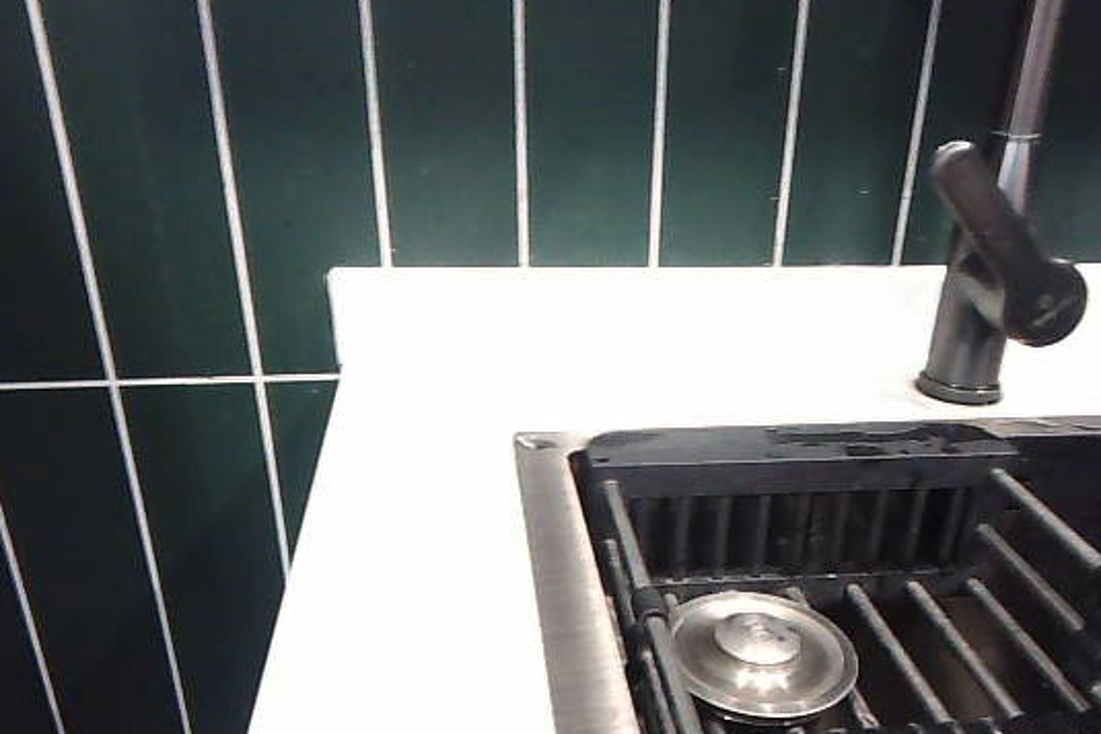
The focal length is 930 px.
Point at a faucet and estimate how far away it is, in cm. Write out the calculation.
Pixel: (1005, 292)
Edge pixels: (997, 400), (1022, 37)
Size in the image = sqrt((1022 - 997)**2 + (400 - 37)**2) = 364 px
Real size ~ 18.8 cm
Distance from the camera = focal length * real size / size in the image = 930 * 18.8 / 364 = 48.0 cm
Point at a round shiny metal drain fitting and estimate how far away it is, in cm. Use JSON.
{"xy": [766, 658], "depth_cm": 39.2}
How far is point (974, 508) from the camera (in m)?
0.47
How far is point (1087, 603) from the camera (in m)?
0.39
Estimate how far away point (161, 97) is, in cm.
47.7
